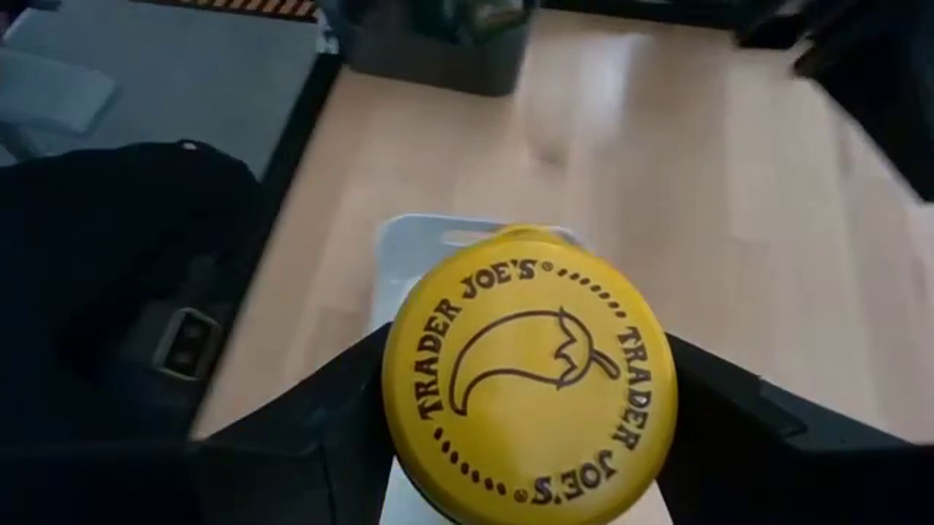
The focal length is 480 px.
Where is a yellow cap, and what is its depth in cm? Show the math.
Location: (530, 388)
Edge pixels: (383, 374), (673, 374)
Span in the image = 673 - 383 = 290 px
Physical span ≈ 4.5 cm
Distance from the camera = focal length × physical span / span in the image = 480 × 4.5 / 290 = 7.4 cm
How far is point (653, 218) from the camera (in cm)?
39.6
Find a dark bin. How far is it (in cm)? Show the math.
Location: (387, 51)
Edge pixels: (340, 48), (526, 48)
Span in the image = 526 - 340 = 186 px
Physical span ≈ 17.6 cm
Distance from the camera = focal length × physical span / span in the image = 480 × 17.6 / 186 = 45.4 cm
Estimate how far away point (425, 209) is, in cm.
40.3
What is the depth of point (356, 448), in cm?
6.8
